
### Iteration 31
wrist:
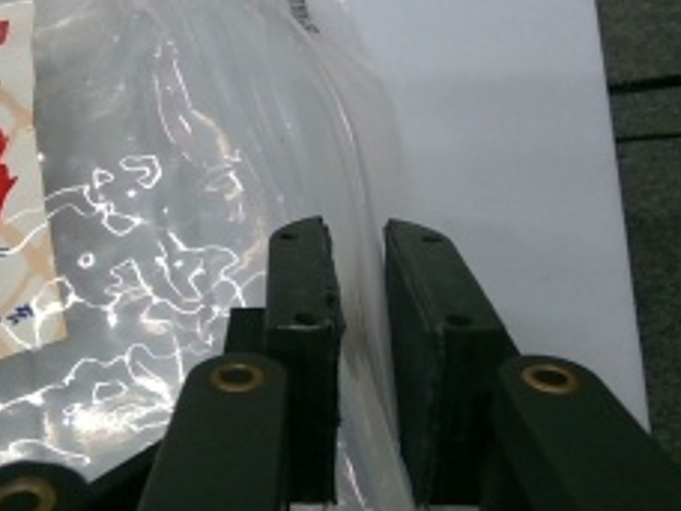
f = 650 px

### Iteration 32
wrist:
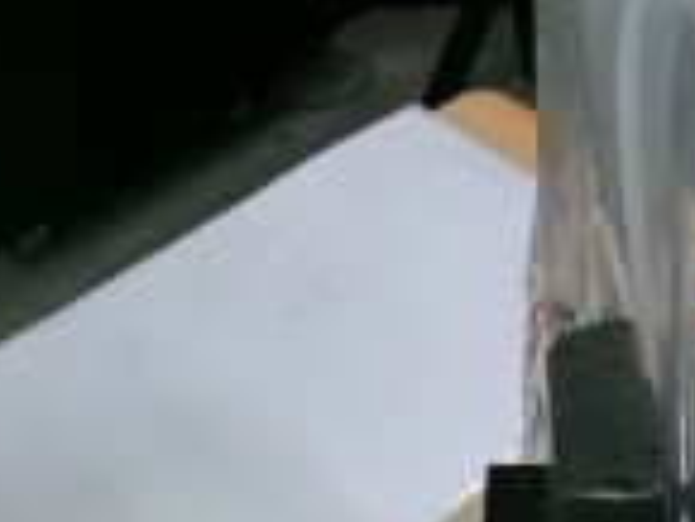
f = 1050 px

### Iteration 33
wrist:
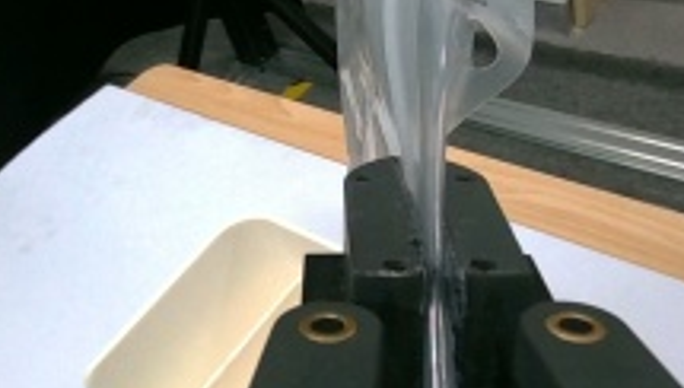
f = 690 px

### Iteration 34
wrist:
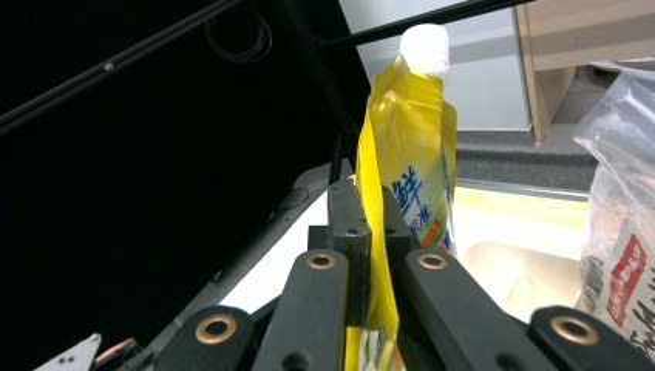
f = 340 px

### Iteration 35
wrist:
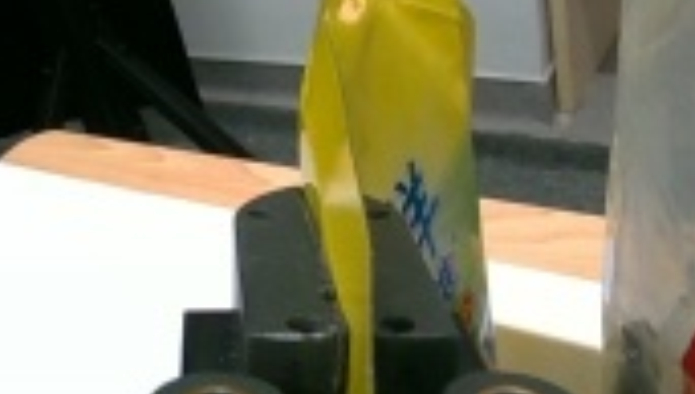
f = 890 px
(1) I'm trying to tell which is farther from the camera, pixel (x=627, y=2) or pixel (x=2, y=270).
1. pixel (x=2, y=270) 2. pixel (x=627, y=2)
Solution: 1
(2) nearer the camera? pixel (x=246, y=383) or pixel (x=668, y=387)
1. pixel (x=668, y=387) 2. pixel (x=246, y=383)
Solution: 2
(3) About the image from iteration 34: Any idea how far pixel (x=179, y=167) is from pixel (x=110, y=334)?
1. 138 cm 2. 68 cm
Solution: 2
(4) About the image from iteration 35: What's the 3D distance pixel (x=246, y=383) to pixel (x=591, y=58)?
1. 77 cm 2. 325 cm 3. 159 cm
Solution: 3
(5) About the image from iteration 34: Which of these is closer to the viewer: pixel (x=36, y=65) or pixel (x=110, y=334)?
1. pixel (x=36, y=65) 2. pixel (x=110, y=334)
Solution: 1
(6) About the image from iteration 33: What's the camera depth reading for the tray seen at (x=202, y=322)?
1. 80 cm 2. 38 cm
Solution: 2
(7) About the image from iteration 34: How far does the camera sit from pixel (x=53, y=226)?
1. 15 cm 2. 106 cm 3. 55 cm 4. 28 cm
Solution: 2
